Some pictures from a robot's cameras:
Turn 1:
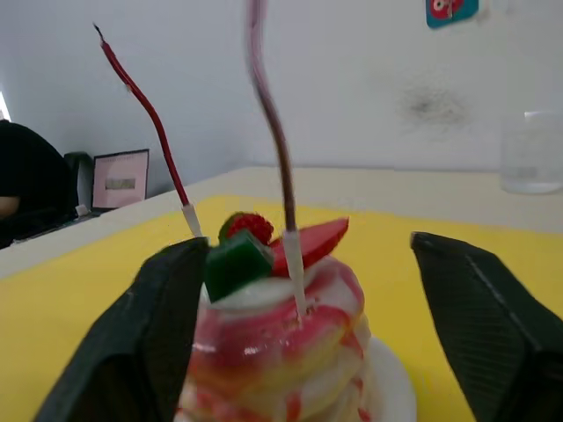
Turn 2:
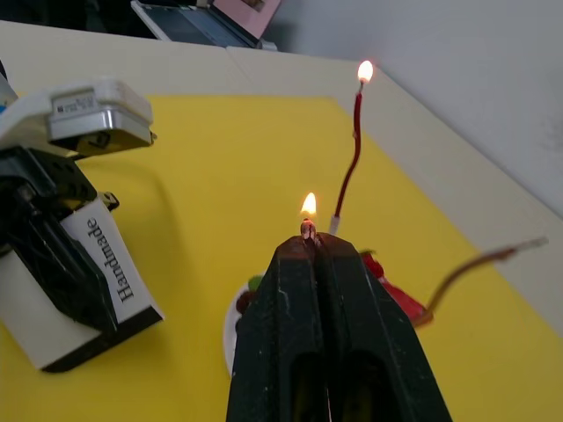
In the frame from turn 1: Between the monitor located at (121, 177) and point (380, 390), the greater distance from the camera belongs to the monitor located at (121, 177).
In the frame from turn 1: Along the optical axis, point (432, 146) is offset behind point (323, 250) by 0.46 m.
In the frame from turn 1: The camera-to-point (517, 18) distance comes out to 0.46 m.
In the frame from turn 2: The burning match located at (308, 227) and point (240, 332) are 0.04 m apart.
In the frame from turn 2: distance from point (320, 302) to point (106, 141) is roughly 0.16 m
